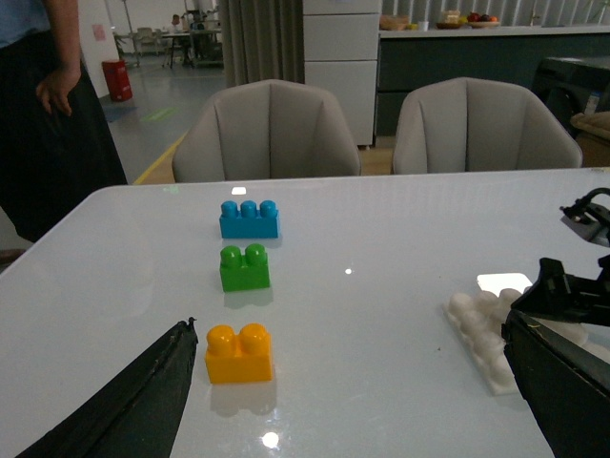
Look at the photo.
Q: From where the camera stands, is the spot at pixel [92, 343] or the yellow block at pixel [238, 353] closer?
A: The yellow block at pixel [238, 353].
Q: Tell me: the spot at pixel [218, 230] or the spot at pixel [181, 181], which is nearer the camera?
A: The spot at pixel [218, 230].
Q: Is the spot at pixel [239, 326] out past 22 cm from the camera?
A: Yes.
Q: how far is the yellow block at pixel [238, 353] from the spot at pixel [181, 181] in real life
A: 70.5 cm.
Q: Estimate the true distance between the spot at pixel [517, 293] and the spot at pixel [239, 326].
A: 33.5 cm.
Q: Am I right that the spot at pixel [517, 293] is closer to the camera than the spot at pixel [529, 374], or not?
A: No.
